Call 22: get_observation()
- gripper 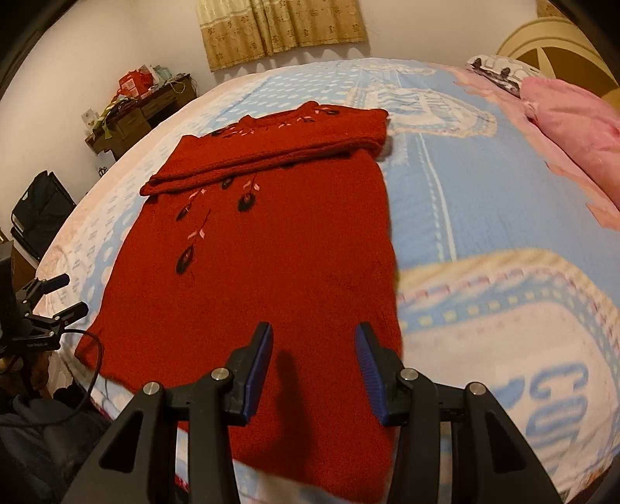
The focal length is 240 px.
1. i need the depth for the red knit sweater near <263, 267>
about 18.4 centimeters
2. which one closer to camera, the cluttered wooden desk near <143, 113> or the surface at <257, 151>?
the surface at <257, 151>
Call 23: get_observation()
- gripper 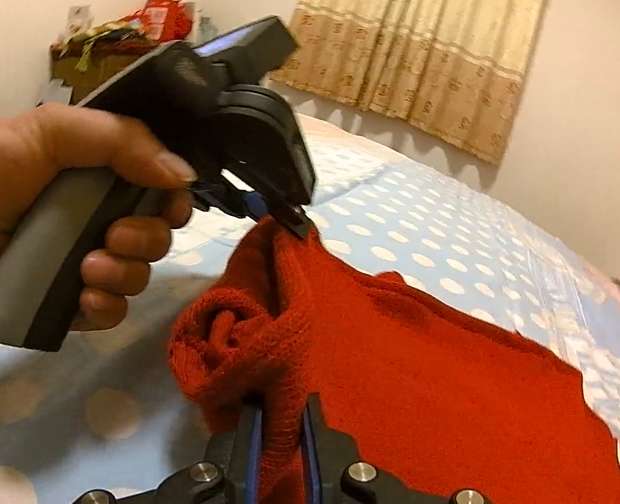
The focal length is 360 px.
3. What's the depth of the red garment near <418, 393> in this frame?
about 20.6 centimeters
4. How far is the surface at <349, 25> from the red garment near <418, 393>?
about 227.6 centimeters
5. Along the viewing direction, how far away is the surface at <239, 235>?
about 34.5 centimeters
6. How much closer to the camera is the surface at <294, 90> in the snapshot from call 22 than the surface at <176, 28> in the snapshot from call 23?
139.3 centimeters
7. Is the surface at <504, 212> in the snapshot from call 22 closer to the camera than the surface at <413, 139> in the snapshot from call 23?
yes
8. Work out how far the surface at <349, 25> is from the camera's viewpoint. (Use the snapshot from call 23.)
about 188.6 centimeters
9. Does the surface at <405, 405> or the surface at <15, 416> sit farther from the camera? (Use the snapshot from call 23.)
the surface at <405, 405>
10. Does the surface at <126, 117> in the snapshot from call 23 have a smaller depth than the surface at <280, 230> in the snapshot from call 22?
yes
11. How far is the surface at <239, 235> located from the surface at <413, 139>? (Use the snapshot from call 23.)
about 198.1 centimeters
